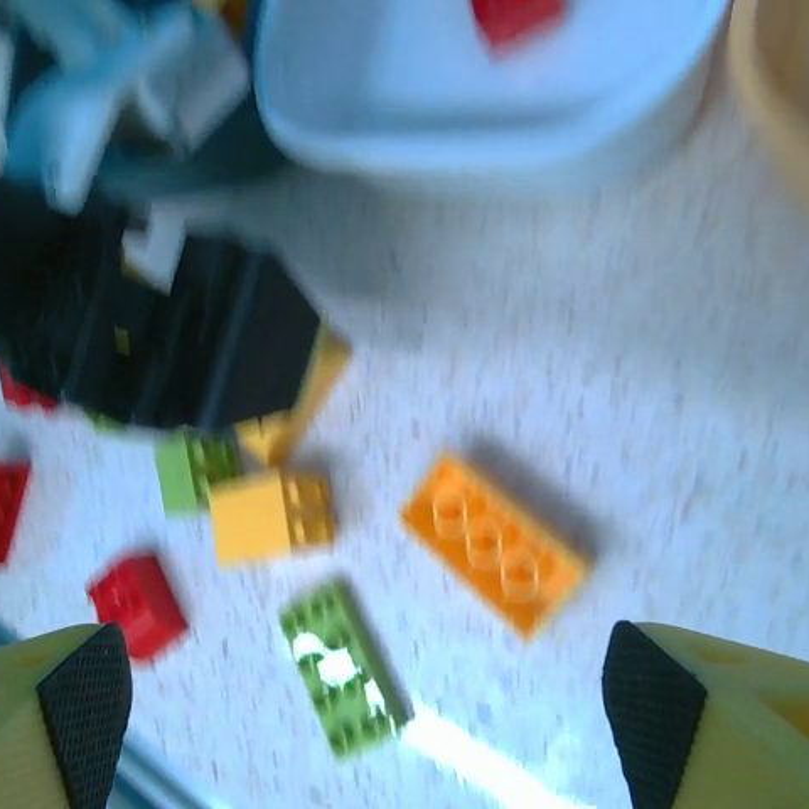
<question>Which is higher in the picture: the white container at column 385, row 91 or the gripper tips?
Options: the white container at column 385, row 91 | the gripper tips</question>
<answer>the white container at column 385, row 91</answer>
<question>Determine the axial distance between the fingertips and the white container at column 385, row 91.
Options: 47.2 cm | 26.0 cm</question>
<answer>26.0 cm</answer>
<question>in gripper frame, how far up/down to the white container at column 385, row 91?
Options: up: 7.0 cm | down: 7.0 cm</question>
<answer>up: 7.0 cm</answer>
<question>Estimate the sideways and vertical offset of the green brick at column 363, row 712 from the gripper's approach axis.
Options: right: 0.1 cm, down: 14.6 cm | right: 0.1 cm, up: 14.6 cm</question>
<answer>right: 0.1 cm, down: 14.6 cm</answer>
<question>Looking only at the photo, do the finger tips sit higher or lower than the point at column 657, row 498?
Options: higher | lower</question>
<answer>lower</answer>
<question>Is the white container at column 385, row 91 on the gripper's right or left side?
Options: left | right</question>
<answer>right</answer>
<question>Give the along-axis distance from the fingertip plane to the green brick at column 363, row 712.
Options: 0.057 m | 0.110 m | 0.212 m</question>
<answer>0.110 m</answer>
